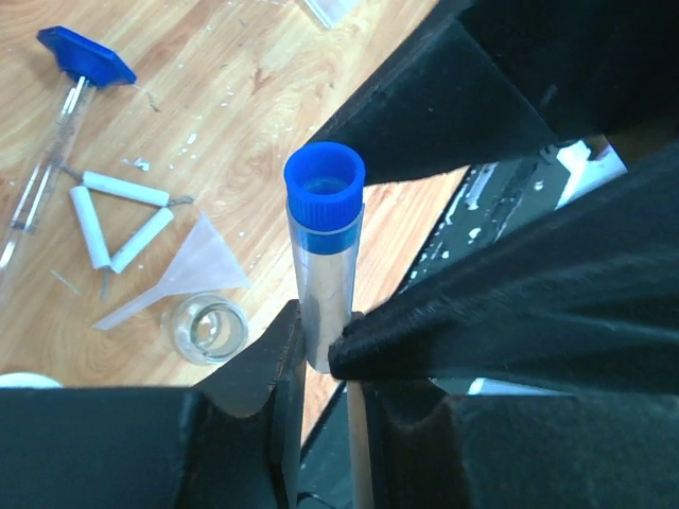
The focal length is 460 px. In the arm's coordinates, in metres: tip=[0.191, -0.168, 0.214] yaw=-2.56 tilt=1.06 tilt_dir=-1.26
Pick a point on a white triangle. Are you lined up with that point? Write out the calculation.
White triangle: at (120, 217)
Spot straight below the gripper: (326, 316)
Error right in the picture ~ -0.062 m
Error up in the picture ~ 0.064 m
Picture right, in the arm's axes = (cos(yaw), sin(yaw)) = (cos(-2.56), sin(-2.56)) = (-0.836, -0.549)
Picture up, in the arm's axes = (-sin(yaw), cos(yaw)) = (0.549, -0.836)
Move = error right * picture right + error up * picture up = -0.062 * (-0.836, -0.549) + 0.064 * (0.549, -0.836) = (0.087, -0.019) m
New position = tip + move = (0.191, -0.168) + (0.087, -0.019) = (0.278, -0.187) m
Length of the move = sqrt(0.087**2 + (-0.019)**2) = 0.089 m
Lined up (within 0.02 m)? 0.089 >= 0.02, so no
